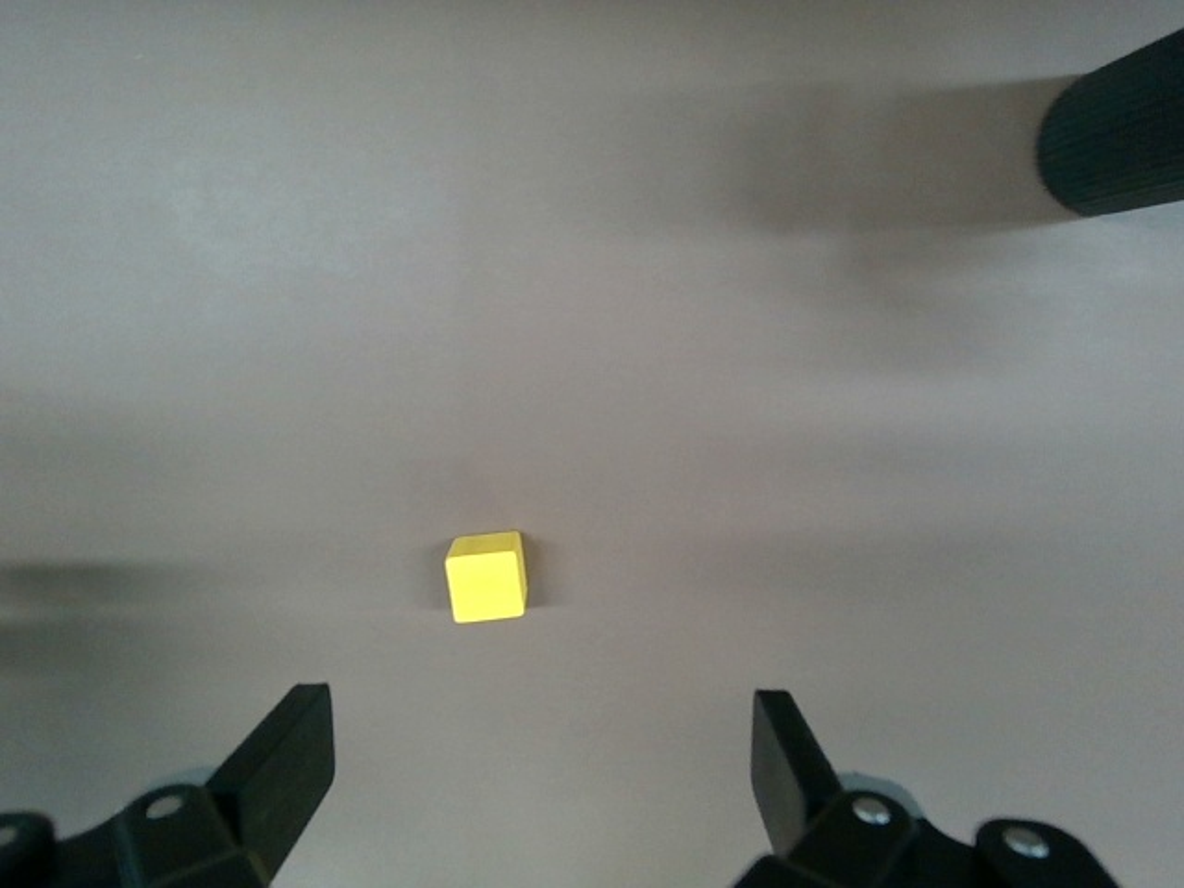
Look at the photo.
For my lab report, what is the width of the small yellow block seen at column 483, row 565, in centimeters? Around 5.3 centimeters across.
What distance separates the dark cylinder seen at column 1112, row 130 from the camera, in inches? Estimated at 16.3 inches.
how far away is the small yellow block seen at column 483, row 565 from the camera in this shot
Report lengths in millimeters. Around 497 millimeters.
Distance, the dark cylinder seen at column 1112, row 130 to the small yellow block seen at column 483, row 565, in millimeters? Close to 471 millimeters.
